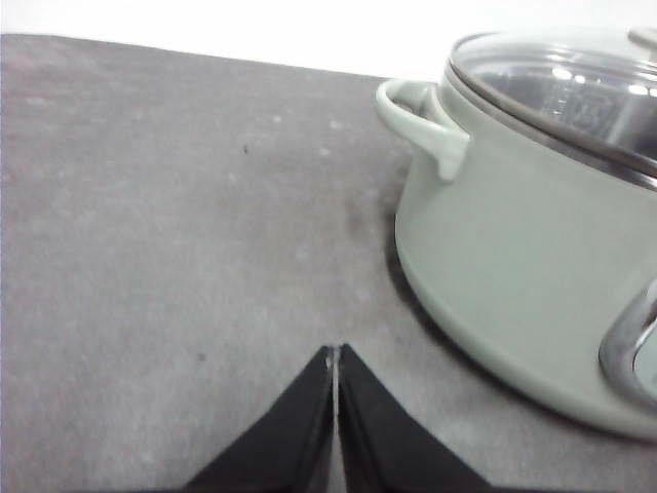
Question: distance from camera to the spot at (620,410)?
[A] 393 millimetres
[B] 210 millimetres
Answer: [B]

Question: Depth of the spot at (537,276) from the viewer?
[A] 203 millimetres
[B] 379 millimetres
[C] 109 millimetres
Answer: [A]

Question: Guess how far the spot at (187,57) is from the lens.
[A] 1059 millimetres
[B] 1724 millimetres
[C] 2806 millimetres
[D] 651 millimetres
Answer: [D]

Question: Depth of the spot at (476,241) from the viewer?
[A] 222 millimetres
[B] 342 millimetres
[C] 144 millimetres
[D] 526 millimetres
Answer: [A]

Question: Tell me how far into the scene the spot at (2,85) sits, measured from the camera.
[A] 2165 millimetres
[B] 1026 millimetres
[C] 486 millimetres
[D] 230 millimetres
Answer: [C]

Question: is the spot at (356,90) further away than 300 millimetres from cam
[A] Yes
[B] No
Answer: [A]

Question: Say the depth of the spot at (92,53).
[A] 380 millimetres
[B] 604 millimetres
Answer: [B]

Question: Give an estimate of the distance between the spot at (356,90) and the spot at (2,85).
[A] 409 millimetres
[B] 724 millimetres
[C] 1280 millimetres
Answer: [A]

